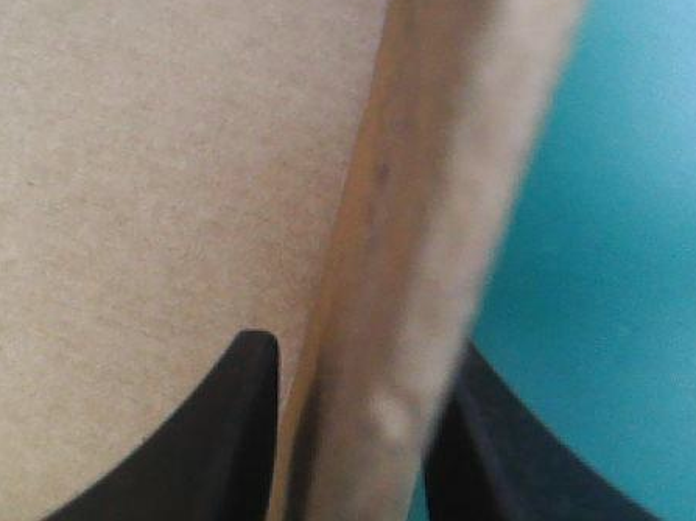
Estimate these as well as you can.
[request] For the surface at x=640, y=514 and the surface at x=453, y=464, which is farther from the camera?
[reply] surface at x=453, y=464
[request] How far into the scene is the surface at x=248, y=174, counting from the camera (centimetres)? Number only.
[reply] 15
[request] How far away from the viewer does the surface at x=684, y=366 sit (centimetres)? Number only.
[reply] 15
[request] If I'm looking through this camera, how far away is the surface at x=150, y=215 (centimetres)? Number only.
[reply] 16
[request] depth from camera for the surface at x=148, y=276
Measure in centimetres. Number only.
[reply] 16
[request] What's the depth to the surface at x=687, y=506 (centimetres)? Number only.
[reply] 15
